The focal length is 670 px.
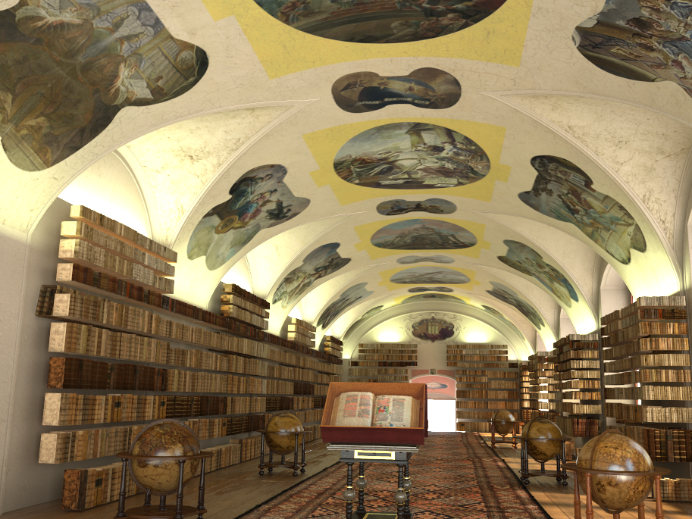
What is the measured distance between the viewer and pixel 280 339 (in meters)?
23.8

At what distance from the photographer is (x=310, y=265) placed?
23810 millimetres

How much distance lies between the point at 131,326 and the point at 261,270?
9876 millimetres

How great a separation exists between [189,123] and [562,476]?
414 inches

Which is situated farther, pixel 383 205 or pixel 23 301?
pixel 383 205

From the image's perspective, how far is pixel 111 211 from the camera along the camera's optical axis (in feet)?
43.5

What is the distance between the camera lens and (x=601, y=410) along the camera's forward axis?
20507mm

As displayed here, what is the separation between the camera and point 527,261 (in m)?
23.2

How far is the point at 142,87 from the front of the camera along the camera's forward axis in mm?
10523

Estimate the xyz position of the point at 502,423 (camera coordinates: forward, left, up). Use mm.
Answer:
(24865, -5827, -6139)

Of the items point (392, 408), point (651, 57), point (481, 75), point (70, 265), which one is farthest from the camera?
point (481, 75)

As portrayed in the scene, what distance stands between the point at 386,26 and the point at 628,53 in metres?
3.61

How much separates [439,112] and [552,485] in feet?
27.0

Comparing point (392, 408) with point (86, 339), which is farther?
point (86, 339)

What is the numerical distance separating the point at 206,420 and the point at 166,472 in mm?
7906

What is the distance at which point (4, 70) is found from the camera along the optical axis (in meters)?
8.58

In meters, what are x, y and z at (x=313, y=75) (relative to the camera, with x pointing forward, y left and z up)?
(11.97, 0.57, 3.25)

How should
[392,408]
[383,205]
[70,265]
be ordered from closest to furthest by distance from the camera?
1. [392,408]
2. [70,265]
3. [383,205]

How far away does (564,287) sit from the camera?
73.9 feet

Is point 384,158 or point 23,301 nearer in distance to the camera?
point 23,301

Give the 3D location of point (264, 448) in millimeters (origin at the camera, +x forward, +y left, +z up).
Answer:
(20029, 2430, -5654)

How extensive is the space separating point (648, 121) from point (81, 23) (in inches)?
372

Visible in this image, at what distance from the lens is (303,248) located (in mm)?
21813
